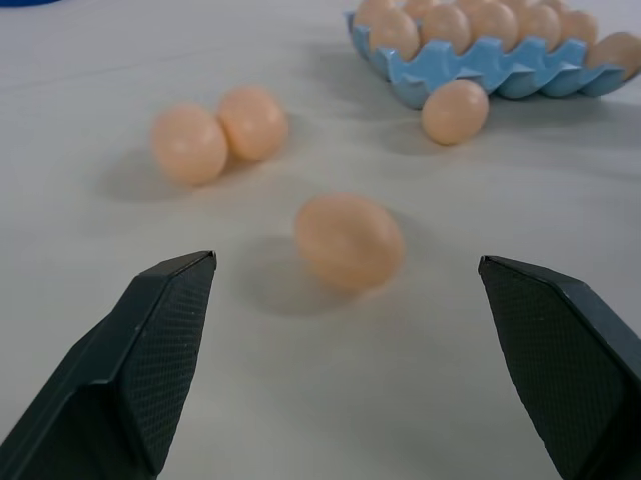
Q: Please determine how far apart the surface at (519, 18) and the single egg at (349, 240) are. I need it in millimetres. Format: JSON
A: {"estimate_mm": 297}
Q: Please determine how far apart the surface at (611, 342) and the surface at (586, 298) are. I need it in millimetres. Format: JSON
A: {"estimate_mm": 11}
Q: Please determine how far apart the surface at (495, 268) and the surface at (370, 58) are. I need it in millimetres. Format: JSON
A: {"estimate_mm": 291}
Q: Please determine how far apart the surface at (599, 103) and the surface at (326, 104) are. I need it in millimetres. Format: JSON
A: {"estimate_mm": 249}
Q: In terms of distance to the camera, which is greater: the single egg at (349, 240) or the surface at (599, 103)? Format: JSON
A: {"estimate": "surface at (599, 103)"}
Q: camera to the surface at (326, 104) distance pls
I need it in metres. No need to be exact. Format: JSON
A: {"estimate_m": 0.30}
